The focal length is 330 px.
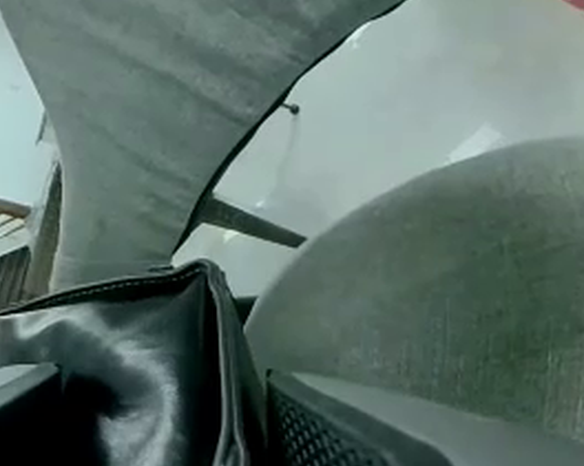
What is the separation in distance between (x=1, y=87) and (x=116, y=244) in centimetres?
409.0

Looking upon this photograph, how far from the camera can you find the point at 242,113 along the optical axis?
0.259 meters

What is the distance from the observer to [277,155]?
107.2 centimetres

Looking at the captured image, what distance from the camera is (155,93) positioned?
0.232 metres

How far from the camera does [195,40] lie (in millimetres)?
210

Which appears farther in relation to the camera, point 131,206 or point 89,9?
point 131,206

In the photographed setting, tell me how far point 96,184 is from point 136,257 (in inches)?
3.36

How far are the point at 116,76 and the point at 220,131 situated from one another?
9.6 cm

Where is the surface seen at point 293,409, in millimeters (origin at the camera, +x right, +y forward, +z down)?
(2, 84, 45)

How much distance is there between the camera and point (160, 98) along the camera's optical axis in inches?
9.25

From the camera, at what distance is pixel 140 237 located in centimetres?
29.0

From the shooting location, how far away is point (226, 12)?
0.639ft

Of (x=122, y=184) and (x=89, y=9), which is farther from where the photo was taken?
(x=122, y=184)

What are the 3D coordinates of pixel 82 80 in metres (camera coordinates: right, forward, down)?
(-0.157, 0.211, -0.124)

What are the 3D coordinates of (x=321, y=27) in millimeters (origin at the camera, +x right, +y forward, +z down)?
(27, 204, -131)

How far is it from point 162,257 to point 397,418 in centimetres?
28.4

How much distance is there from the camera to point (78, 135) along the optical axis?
0.750 ft

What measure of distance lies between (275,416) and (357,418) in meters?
0.030

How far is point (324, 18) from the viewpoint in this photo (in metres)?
0.198

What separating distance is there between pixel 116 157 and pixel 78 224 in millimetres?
77
